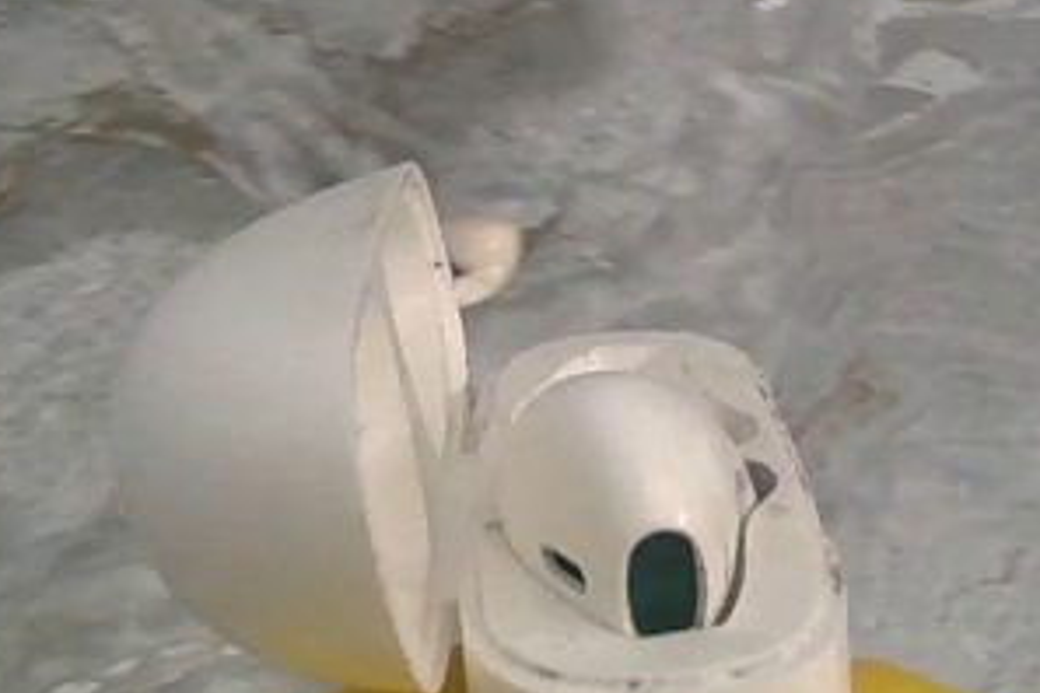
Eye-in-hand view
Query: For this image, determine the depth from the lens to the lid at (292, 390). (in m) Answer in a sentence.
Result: The estimated depth of the lid at (292, 390) from the camera is 0.064 meters.
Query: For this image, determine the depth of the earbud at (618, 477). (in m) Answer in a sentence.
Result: The estimated depth of the earbud at (618, 477) from the camera is 0.068 meters.
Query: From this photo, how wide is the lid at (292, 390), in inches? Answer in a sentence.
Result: Side to side, the width of the lid at (292, 390) is about 0.7 inches.
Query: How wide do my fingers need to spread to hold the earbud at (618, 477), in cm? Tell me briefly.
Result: The earbud at (618, 477) is roughly 1.4 centimeters across.
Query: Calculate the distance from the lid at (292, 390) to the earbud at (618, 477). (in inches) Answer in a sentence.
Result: The actual distance between the lid at (292, 390) and the earbud at (618, 477) is close to 0.6 inches.
